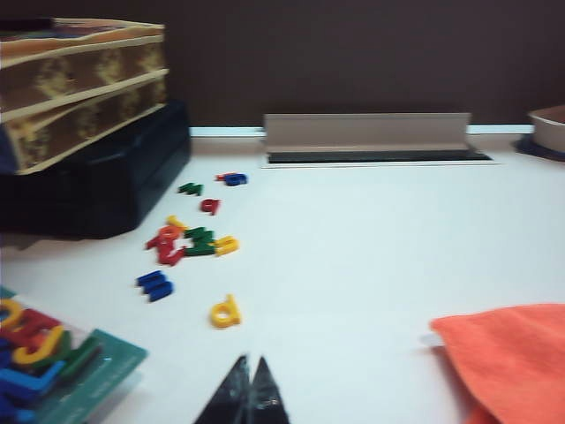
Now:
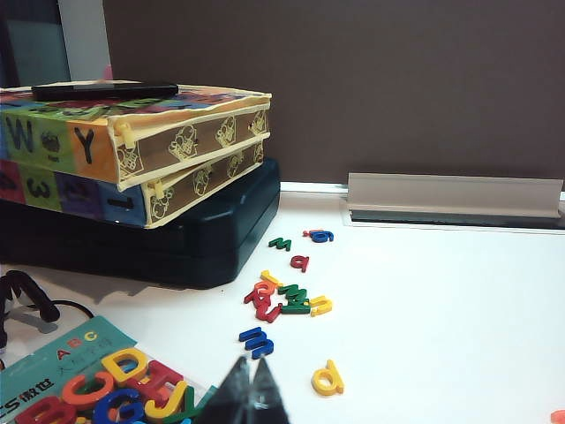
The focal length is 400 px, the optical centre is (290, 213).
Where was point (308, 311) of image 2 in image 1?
[213, 251]
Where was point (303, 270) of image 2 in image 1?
[212, 213]
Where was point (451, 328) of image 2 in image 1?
[351, 254]
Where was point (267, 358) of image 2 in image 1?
[165, 298]
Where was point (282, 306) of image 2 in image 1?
[186, 249]
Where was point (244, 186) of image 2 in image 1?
[139, 128]
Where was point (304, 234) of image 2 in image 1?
[217, 178]
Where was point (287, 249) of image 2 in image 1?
[197, 194]
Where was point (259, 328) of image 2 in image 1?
[158, 271]
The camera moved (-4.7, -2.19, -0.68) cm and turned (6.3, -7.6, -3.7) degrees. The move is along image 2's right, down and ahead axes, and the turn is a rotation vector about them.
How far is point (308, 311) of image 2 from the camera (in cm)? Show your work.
Match in image 1: (213, 251)
Lens distortion: small
Corrected for the turn = (213, 251) rotated by (-6.3, 7.6, 3.7) degrees = (262, 292)
Shift in x = 262 - 308 = -46 px
Pixels from centre = 262 - 290 = -28 px
Depth = (focal length * move right - pixels from centre * move ahead) / shift = (400 * (-4.7) - (-28) * (-0.68)) / (-46) = (-1880 - 19.04) / (-46) = -1899.04 / (-46) = 41.3 cm
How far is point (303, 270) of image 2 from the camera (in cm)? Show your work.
Match in image 1: (212, 213)
Lens distortion: small
Corrected for the turn = (212, 213) rotated by (-6.3, 7.6, 3.7) degrees = (264, 254)
Shift in x = 264 - 303 = -39 px
Pixels from centre = 264 - 290 = -26 px
Depth = (focal length * move right - pixels from centre * move ahead) / shift = (400 * (-4.7) - (-26) * (-0.68)) / (-39) = (-1880 - 17.68) / (-39) = -1897.68 / (-39) = 48.7 cm
